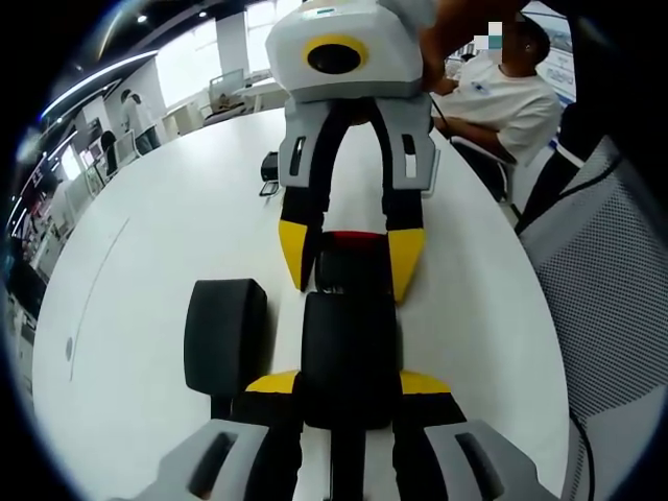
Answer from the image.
In this image, the depth of the surface at <213, 232> is roughly 0.201m.
In terms of distance to the camera, between the surface at <396, 88> and the surface at <290, 139> the larger belongs to the surface at <290, 139>.
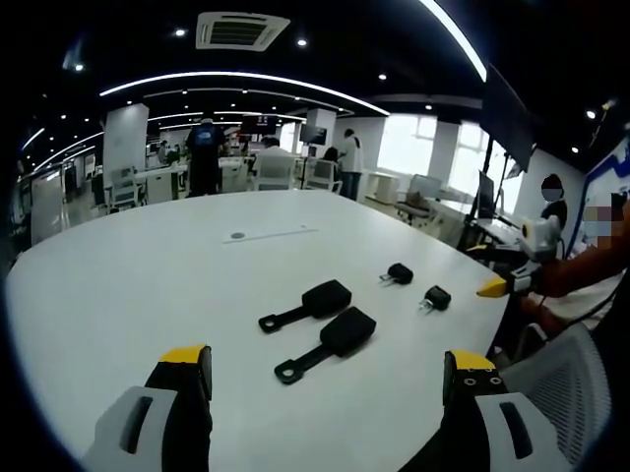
In this image, the depth of the surface at <273, 192> is roughly 1.131m.
In terms of distance to the camera, between the surface at <363, 232> and the surface at <447, 376> the larger belongs to the surface at <363, 232>.
